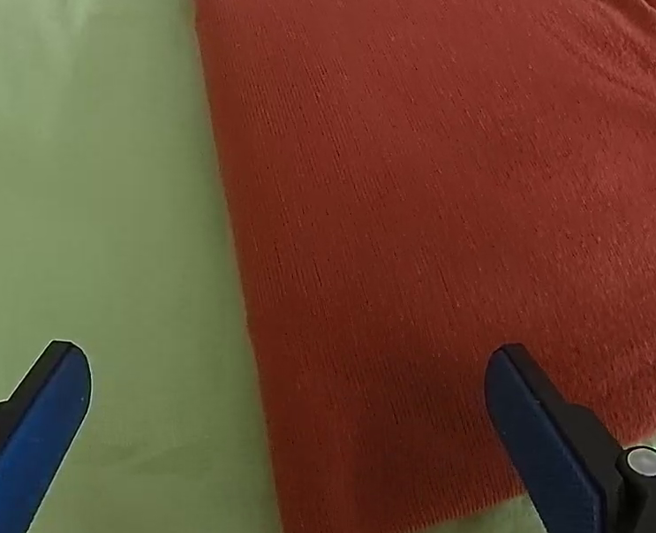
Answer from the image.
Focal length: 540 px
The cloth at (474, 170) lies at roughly 17.9 cm from the camera.
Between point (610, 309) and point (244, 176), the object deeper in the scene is point (244, 176).
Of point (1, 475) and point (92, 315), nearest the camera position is point (1, 475).
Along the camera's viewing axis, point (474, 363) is 15.3 cm out.
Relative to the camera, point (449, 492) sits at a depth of 14.6 cm.
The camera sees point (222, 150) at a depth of 19.2 cm.
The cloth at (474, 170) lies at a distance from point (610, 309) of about 6.6 cm.
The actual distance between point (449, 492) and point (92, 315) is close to 14.6 cm.
